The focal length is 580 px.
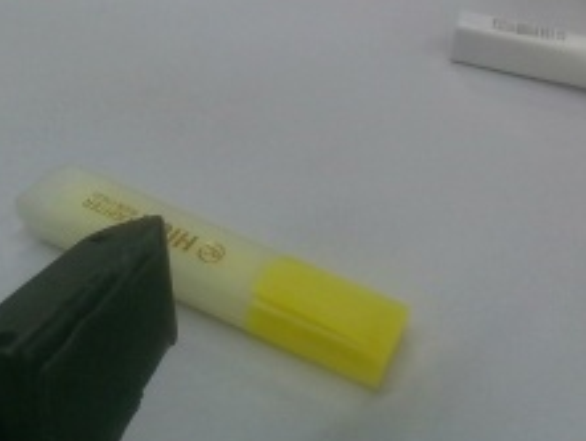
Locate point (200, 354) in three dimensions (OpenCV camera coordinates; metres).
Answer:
(-0.025, 0.036, 0.163)

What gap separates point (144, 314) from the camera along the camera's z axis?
84mm

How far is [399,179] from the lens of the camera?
0.214 m

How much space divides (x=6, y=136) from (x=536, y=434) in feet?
0.678

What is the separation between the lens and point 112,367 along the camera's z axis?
2.99 inches

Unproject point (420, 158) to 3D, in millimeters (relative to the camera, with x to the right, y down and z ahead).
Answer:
(51, -25, 224)

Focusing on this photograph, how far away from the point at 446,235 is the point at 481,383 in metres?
0.056

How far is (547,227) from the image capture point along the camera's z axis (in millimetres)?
198

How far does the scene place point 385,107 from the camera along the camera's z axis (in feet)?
0.810

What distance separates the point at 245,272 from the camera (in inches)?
6.47

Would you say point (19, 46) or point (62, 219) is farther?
point (19, 46)

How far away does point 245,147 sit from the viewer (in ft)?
0.739

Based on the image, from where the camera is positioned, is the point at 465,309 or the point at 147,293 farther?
the point at 465,309

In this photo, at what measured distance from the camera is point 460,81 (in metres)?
0.264

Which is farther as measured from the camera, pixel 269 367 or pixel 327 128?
pixel 327 128

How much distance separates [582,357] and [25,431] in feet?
0.492

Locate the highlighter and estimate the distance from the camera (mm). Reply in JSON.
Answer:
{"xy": [216, 272], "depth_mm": 165}

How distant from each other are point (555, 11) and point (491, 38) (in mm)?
94
